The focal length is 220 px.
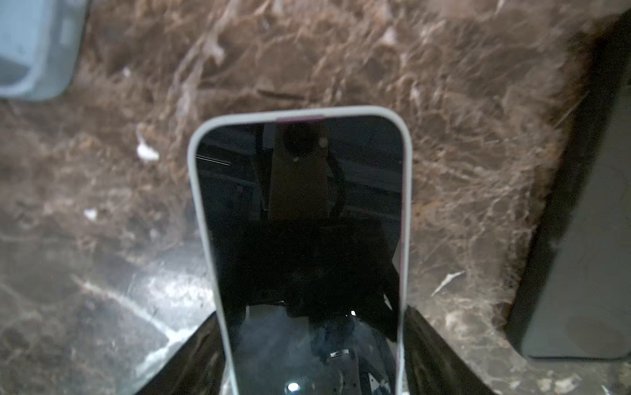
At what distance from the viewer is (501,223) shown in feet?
0.33

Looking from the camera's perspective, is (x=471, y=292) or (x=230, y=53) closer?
(x=230, y=53)

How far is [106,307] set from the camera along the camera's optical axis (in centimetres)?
9.0

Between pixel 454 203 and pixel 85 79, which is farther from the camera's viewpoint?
pixel 454 203

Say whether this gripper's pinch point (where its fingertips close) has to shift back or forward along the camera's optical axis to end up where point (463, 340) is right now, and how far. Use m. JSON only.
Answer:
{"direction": "forward", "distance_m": 0.019}

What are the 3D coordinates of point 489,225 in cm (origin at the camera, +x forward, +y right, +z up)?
(10.0, 7.9, -1.2)

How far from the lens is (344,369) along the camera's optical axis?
96mm

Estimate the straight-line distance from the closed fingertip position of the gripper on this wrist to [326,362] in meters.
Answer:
0.02

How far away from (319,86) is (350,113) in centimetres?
1.4

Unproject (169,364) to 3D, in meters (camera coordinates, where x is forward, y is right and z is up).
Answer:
(0.065, -0.043, -0.047)

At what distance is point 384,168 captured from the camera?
0.280 ft

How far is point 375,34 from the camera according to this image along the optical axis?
0.08 metres

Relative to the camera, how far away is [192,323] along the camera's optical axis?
0.312 ft

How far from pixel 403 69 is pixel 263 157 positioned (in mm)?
60

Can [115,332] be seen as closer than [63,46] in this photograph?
No

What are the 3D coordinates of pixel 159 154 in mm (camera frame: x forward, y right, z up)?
(80, -56, 14)

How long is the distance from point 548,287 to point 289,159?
12.7 centimetres

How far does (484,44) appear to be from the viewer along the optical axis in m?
0.08

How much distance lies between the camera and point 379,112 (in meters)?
0.08

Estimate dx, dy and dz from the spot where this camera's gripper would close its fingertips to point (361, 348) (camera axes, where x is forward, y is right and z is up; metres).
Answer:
(0.001, 0.021, -0.011)

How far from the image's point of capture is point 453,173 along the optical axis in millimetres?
92

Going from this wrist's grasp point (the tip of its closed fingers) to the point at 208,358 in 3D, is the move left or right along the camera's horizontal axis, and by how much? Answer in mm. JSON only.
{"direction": "left", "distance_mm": 37}

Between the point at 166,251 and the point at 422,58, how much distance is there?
12.0cm
